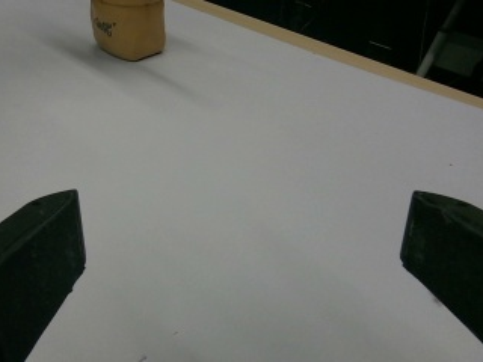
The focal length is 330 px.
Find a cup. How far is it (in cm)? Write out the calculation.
Location: (127, 26)
Edges: (92, 30), (165, 30)
Apparent size = 165 − 92 = 73 px
Real size ≈ 7.7 cm
Distance from the camera = focal length × real size ÷ apparent size = 330 × 7.7 ÷ 73 = 34.8 cm
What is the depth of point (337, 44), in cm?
173.5
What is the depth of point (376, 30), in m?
1.597
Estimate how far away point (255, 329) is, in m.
0.157
